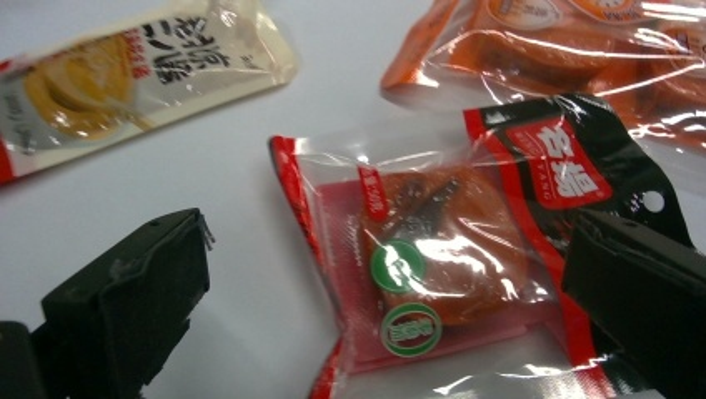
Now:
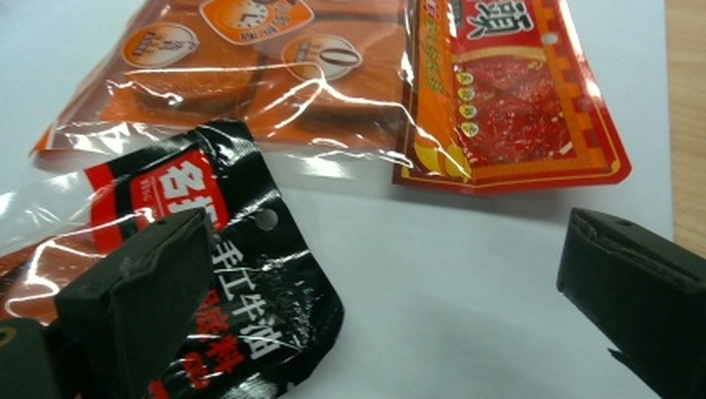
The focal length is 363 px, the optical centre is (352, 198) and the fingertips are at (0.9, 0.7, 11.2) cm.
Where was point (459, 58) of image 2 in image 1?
out of view
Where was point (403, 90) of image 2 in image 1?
out of view
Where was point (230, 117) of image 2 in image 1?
[584, 92]
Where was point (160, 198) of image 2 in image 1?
[545, 154]
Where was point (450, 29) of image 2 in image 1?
out of view
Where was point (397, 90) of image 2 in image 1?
out of view
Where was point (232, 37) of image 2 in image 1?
[596, 14]
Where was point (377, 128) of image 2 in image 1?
out of view
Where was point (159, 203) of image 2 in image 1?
[545, 158]
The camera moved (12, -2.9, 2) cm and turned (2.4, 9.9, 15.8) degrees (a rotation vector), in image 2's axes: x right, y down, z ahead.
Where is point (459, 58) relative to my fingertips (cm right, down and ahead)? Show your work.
Same point in image 1: out of view, so can't triangulate
Depth by eye ≈ 18.9 cm
Right of the camera = (x - centre x) × depth / focal length = (459 - 352) × 18.9 / 363 = 5.6 cm
Down from the camera = (y - centre y) × depth / focal length = (58 - 198) × 18.9 / 363 = -7.3 cm
From the fingertips = (right, down, depth) - fingertips = (5.6, -7.3, 18.9) - (0.9, 0.7, 11.2) = (4.7, -8.0, 7.7) cm
If I closed now, would that point be between the fingertips? no
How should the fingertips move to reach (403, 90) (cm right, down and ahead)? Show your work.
Same point in image 1: out of view, so can't triangulate
Depth by eye ≈ 16.8 cm
Right of the camera = (x - centre x) × depth / focal length = (403 - 352) × 16.8 / 363 = 2.4 cm
Down from the camera = (y - centre y) × depth / focal length = (90 - 198) × 16.8 / 363 = -5.0 cm
From the fingertips = (right, down, depth) - fingertips = (2.4, -5.0, 16.8) - (0.9, 0.7, 11.2) = (1.5, -5.7, 5.6) cm
If I closed now, would that point be between the fingertips? no
